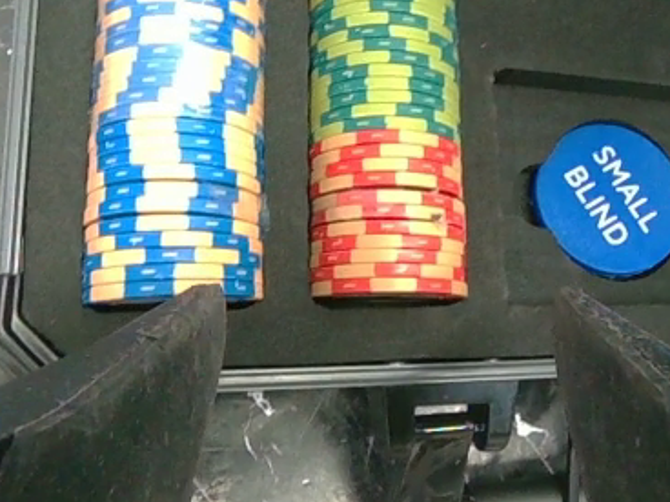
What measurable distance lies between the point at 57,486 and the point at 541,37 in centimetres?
17.2

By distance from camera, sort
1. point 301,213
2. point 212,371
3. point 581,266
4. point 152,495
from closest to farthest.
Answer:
1. point 152,495
2. point 212,371
3. point 301,213
4. point 581,266

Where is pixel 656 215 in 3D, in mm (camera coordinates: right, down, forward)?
(99, -11, 211)

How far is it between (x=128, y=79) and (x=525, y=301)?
0.386 feet

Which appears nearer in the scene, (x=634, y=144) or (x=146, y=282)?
(x=146, y=282)

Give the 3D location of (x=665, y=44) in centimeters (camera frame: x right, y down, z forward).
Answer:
(10.2, -6.4, 21.0)

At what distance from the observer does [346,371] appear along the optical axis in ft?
0.562

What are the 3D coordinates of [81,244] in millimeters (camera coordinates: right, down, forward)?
(-56, -2, 162)

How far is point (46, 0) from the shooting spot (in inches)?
6.61

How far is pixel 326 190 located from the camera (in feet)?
0.561

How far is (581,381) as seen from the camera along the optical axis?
12.6 cm

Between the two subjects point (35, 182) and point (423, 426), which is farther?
point (423, 426)

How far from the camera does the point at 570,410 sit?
0.134 meters

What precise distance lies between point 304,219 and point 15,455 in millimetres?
108

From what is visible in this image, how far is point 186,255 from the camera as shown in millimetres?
151

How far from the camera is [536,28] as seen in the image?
0.199 m

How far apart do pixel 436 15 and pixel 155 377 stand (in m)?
0.112

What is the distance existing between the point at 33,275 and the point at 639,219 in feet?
0.546

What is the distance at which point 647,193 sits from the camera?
21.2cm

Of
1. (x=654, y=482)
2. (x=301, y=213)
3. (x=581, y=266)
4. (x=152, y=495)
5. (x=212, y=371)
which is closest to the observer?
(x=654, y=482)

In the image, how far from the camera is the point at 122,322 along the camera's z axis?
0.532 ft

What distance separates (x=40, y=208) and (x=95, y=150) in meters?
0.017

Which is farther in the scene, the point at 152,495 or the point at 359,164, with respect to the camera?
the point at 359,164
